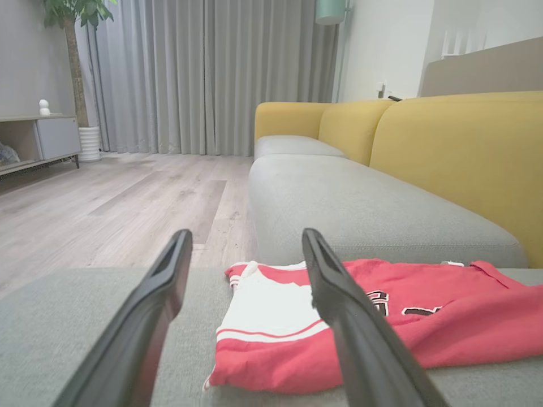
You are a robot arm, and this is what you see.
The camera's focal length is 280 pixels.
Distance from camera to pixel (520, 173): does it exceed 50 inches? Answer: no
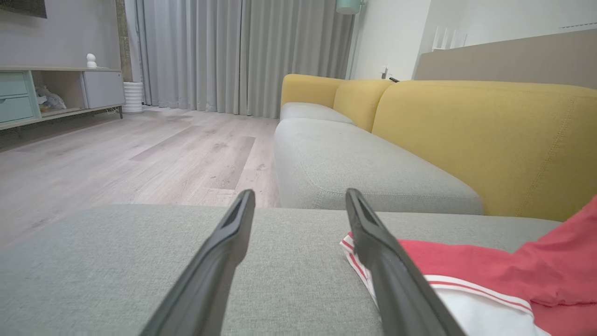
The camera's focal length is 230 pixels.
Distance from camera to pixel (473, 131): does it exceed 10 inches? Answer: yes
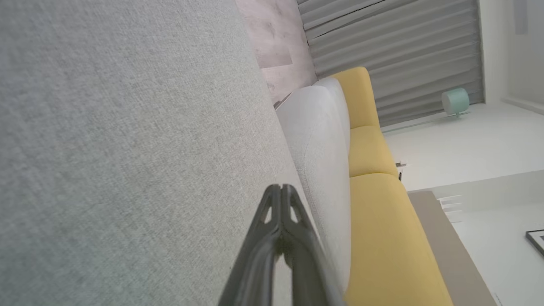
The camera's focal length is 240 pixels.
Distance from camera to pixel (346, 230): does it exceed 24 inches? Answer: yes
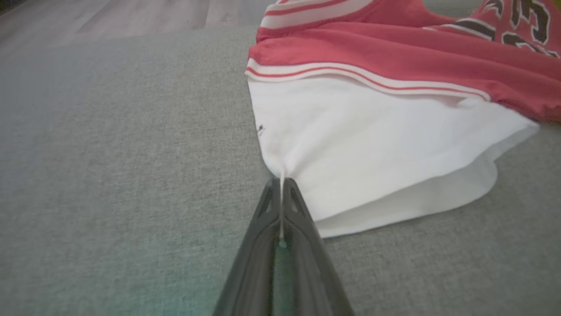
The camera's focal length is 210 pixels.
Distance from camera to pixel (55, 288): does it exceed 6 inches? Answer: no
